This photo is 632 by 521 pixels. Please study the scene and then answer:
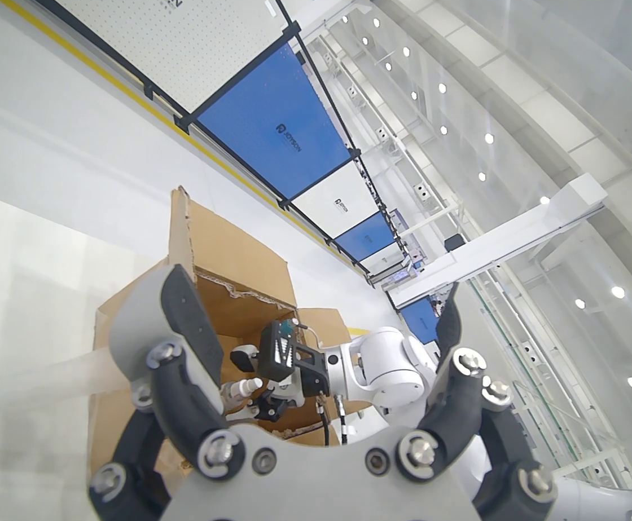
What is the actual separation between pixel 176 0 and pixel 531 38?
19.974 feet

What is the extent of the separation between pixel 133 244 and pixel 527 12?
6.889 metres

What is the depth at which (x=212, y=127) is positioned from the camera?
2286 mm

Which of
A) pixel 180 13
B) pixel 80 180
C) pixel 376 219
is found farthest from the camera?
pixel 376 219

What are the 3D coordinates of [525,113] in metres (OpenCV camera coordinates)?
(3.956, -2.805, 4.901)

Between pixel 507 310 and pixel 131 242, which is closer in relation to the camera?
pixel 131 242

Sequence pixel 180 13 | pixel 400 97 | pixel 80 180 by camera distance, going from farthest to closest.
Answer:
1. pixel 400 97
2. pixel 180 13
3. pixel 80 180

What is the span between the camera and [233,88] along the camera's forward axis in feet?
6.899

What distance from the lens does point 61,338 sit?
327 mm

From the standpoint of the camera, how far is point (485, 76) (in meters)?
5.215

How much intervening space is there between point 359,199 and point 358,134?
4123 mm

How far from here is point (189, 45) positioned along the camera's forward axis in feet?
5.833

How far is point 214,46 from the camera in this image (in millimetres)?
1837

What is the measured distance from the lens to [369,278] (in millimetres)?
5645

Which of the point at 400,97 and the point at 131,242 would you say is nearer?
the point at 131,242

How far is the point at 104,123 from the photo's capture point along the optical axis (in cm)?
145.5

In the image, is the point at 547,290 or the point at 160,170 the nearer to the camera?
the point at 160,170

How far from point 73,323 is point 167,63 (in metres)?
2.156

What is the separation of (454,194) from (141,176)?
7152 mm

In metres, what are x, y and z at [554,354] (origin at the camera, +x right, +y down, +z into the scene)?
(5.531, 2.188, 5.808)

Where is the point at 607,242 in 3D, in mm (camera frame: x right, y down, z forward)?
(5571, -367, 4709)

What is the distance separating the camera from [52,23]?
1410mm

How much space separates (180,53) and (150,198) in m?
1.085
